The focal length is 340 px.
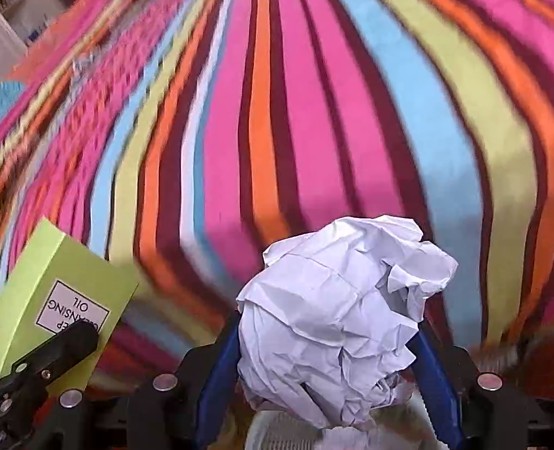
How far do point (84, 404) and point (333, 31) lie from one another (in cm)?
29.8

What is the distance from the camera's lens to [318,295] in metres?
0.084

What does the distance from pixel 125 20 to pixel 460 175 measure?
3.359ft

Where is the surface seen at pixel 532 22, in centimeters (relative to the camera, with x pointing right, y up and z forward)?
(19.0, 16.3, 16.7)

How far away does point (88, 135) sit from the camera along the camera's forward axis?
383 mm

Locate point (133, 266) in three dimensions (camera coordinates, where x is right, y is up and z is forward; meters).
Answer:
(-0.109, -0.030, 0.234)

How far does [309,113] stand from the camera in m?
0.205

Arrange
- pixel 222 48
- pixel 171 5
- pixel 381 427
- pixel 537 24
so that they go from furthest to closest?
1. pixel 171 5
2. pixel 381 427
3. pixel 222 48
4. pixel 537 24

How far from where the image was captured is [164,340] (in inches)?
11.96

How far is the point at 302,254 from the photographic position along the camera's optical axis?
0.305 feet

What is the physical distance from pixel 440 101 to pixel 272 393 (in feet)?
0.577

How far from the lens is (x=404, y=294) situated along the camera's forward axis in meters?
0.090

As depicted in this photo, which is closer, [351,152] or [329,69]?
[351,152]

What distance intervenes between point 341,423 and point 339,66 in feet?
0.720

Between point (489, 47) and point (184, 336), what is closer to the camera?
point (489, 47)

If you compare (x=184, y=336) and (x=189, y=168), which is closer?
(x=189, y=168)

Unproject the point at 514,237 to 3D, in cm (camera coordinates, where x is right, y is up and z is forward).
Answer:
(14.7, -0.7, 17.0)

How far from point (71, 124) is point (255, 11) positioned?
34.4 centimetres

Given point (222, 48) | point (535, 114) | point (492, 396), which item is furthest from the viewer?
point (222, 48)

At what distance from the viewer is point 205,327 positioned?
0.275 metres

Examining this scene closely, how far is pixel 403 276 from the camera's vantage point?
8.7cm

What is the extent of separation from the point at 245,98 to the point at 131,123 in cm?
15.5

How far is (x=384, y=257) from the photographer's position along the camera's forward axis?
9.2 centimetres
